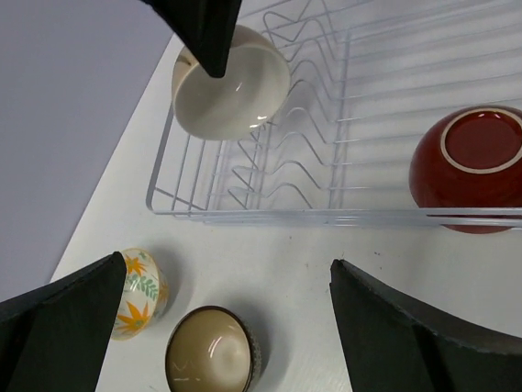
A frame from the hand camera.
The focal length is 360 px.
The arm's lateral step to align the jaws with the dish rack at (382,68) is 17.9 centimetres to the right.
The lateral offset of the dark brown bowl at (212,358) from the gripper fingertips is 2.9 centimetres to the left.
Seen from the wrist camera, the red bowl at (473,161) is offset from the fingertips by 18.9 centimetres to the right.
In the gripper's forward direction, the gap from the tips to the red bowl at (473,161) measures 13.9 centimetres.
